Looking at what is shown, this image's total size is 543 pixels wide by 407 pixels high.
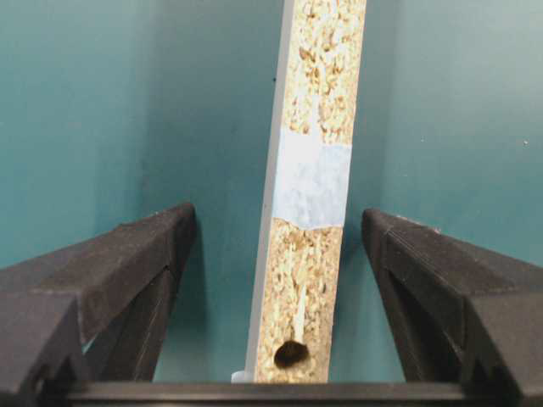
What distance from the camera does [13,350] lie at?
0.065m

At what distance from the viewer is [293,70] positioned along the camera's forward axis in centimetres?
9.7

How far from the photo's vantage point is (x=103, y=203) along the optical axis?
13.7cm

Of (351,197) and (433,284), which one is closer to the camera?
(433,284)

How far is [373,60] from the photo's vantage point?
14.0 cm

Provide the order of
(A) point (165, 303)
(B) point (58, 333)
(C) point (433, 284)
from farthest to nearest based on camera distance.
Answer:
(A) point (165, 303), (C) point (433, 284), (B) point (58, 333)

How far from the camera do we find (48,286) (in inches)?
3.16

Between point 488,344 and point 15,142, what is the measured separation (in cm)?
11.7

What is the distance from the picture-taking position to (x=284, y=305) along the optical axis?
0.097 meters

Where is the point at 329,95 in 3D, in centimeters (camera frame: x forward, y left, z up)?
(9.7, -1.2, 1.9)

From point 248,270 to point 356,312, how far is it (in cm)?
3.1

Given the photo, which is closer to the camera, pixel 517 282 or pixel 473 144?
pixel 517 282

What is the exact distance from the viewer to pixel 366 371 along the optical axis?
144mm

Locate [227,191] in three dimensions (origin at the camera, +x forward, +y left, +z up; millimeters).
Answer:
(139, 9, 2)

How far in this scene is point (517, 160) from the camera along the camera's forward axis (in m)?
0.144

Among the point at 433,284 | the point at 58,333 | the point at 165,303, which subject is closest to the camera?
the point at 58,333

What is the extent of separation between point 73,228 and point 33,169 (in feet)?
0.059

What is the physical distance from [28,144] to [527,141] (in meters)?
0.130

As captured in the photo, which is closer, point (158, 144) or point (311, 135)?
point (311, 135)

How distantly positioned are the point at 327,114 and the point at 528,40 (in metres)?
0.079

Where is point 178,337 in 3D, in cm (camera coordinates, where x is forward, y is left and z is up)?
(14.0, 2.1, -3.6)

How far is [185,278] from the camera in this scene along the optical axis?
140 millimetres
